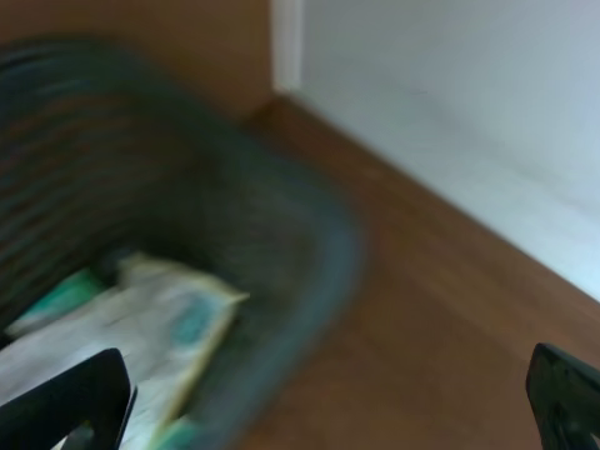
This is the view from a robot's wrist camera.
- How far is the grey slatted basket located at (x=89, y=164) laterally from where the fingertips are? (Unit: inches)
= left by 9.3
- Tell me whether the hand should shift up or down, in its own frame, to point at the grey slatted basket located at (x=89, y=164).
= down
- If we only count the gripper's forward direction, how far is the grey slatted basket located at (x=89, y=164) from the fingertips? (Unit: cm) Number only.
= 30.5
